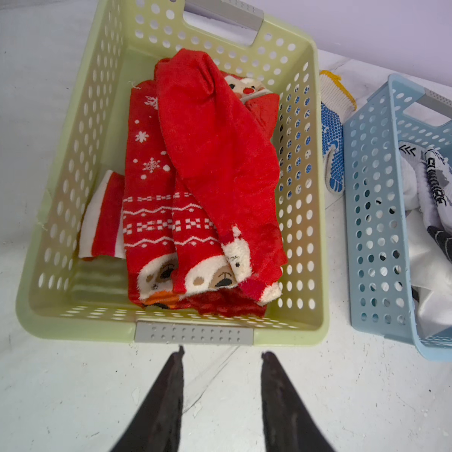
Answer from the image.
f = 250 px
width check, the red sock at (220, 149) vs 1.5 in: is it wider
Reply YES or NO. YES
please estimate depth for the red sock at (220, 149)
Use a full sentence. Looking through the camera, the red sock at (220, 149) is about 8.7 in away.
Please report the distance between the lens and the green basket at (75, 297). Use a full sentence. Looking through the camera, the green basket at (75, 297) is about 8.5 in away.
